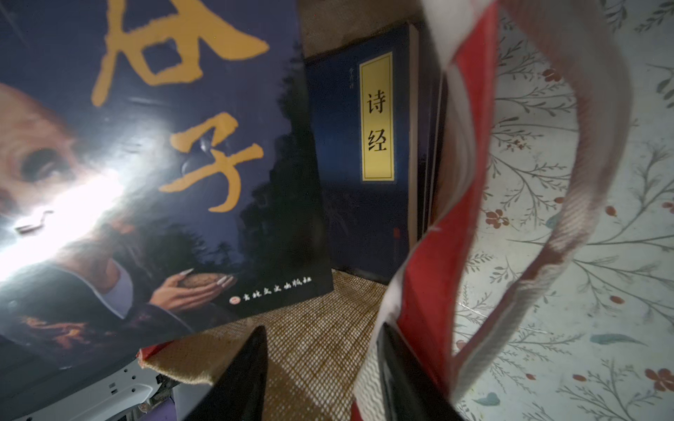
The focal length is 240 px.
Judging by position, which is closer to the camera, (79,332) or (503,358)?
(79,332)

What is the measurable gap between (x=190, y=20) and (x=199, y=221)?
6.1 centimetres

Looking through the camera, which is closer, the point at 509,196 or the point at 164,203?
the point at 164,203

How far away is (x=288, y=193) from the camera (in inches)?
3.75

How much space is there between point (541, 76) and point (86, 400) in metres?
0.693

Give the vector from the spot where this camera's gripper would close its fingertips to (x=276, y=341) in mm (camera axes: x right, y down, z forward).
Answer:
(-31, 25, 47)

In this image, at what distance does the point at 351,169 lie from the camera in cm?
21.1

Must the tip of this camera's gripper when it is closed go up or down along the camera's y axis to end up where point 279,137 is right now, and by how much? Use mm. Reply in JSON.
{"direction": "up", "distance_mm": 74}

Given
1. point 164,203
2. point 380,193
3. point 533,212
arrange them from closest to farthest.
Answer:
point 164,203 < point 380,193 < point 533,212

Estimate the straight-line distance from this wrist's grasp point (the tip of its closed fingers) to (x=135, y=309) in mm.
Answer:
83

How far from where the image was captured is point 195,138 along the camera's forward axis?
79mm

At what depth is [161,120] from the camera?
0.246 feet

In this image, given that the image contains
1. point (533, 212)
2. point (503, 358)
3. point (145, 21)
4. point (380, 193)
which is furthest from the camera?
point (503, 358)

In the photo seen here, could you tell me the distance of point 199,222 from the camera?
0.302 ft

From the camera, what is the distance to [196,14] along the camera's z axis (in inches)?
2.62

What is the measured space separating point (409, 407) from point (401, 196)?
0.143m

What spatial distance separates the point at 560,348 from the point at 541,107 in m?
0.213

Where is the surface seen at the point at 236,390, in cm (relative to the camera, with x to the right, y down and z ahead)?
(-2.4, 4.7, 6.4)

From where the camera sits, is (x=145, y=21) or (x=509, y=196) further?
(x=509, y=196)

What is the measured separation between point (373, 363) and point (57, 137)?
0.428 feet

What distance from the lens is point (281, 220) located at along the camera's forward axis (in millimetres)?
100

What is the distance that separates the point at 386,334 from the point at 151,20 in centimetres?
11.7

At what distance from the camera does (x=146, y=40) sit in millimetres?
67

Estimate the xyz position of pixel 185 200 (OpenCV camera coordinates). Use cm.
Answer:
(-5.2, -0.2, 8.8)

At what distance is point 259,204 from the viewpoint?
3.74 inches

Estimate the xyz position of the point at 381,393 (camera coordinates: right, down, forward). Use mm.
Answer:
(21, 65, 89)

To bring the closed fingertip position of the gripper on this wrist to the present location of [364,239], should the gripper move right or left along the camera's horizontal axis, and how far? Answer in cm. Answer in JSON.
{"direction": "right", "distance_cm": 3.5}
